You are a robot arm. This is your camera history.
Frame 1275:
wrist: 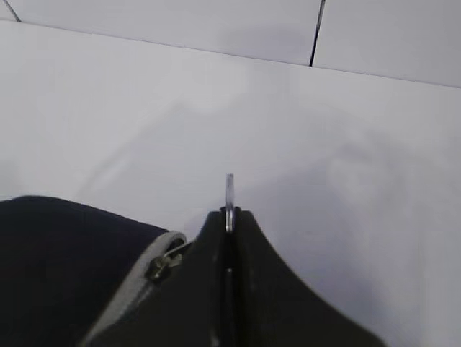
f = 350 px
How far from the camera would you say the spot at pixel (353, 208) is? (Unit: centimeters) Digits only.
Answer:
33.2
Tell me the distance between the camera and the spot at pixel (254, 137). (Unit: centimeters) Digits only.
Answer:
37.2
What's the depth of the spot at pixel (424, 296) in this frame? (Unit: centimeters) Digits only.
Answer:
29.4
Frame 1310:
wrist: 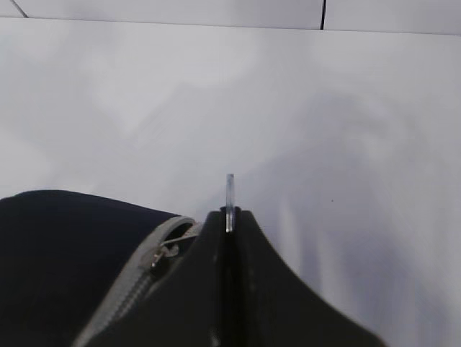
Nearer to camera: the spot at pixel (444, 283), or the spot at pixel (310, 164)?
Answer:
spot at pixel (444, 283)
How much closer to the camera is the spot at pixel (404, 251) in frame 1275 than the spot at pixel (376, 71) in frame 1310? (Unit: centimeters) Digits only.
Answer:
5.3
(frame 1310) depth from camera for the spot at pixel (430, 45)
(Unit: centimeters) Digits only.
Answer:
36.8
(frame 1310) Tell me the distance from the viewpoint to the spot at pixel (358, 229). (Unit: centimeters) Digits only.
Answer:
30.8
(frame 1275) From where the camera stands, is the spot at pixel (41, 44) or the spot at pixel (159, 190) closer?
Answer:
spot at pixel (159, 190)
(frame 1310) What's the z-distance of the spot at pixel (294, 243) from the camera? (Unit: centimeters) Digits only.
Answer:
31.0
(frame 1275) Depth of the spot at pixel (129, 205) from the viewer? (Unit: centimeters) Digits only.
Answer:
34.6
